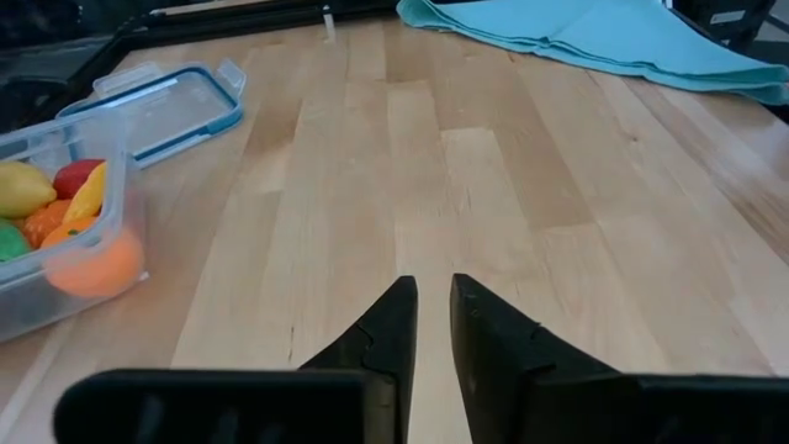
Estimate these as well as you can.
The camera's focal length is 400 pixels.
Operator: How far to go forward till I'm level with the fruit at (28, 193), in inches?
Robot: 7.0 inches from the fingertips.
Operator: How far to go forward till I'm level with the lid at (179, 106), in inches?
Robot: 14.3 inches from the fingertips.
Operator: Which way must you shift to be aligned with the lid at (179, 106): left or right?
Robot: Left, as far as I can tell.
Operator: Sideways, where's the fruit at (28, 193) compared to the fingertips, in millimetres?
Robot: 277 millimetres to the left to line up with the fruit at (28, 193).
